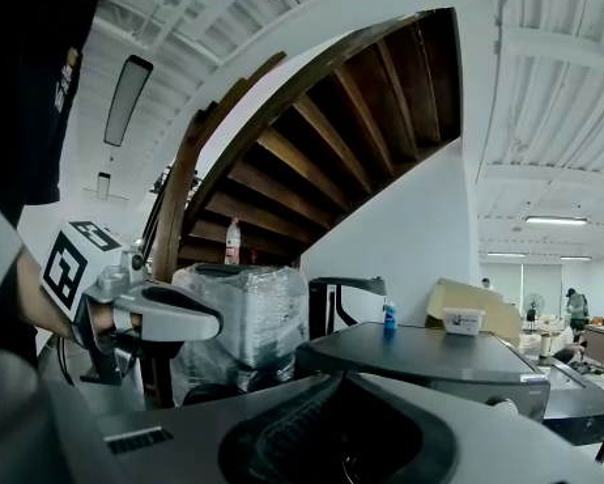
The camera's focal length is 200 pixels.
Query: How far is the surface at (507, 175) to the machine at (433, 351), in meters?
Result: 2.66m or so.
